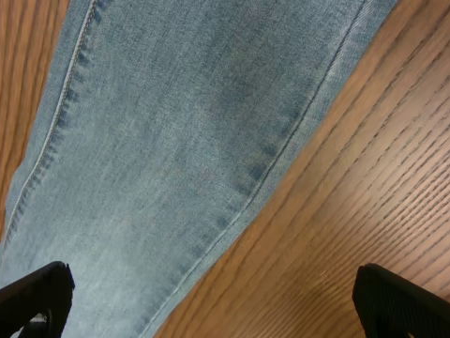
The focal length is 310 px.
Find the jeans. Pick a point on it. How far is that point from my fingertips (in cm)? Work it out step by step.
Where the fingertips would meet: pixel (212, 279), depth: about 9.5 cm
Jeans: pixel (193, 85), depth: about 17.8 cm
Forward = object depth - fingertip depth = 17.8 - 9.5 = 8.3 cm
Right of the fingertips: about -1.1 cm
Down from the fingertips: about -8.3 cm
Total distance = sqrt(forward^2 + right^2 + down^2) = sqrt(8.3^2 + (-1.1)^2 + (-8.3)^2) = 11.8 cm
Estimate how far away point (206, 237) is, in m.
0.23
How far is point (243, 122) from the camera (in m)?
0.18
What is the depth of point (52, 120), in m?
0.22
